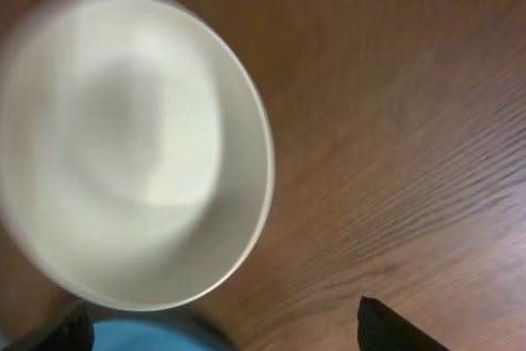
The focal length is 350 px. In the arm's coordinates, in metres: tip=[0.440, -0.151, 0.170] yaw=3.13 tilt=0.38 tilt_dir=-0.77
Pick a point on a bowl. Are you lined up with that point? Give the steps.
Bowl: at (126, 141)
Going straight down, the gripper lands at: (282, 201)
Gap right in the picture ≈ -0.126 m
Gap up in the picture ≈ 0.043 m
Picture right, in the arm's axes = (cos(yaw), sin(yaw)) = (cos(3.13), sin(3.13)) = (-1.000, 0.012)
Picture up, in the arm's axes = (-sin(yaw), cos(yaw)) = (-0.012, -1.000)
Move = gap right × picture right + gap up × picture up = -0.126 × (-1.000, 0.012) + 0.043 × (-0.012, -1.000) = (0.125, -0.045) m
Goal = tip + move = (0.440, -0.151) + (0.125, -0.045) = (0.565, -0.196) m
Distance to move = √(0.125² + (-0.045)²) = 0.133 m
Lined up (within 0.02 m)? 0.133 ≥ 0.02, so no
